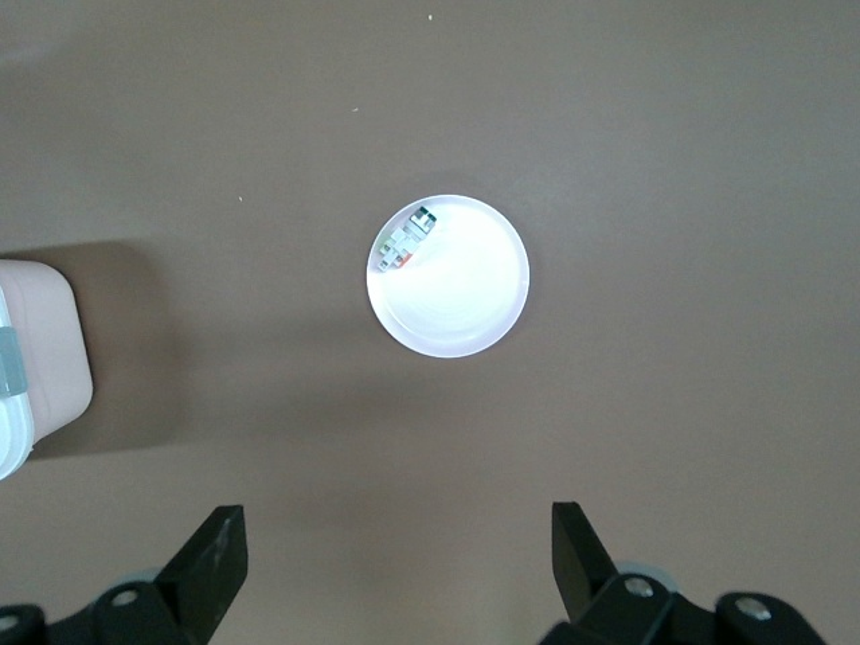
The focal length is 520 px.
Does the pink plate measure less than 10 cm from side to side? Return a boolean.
false
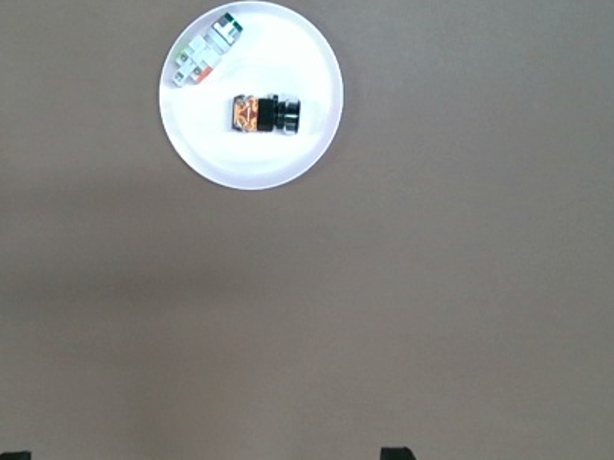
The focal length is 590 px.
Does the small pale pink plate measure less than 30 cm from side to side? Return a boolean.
true
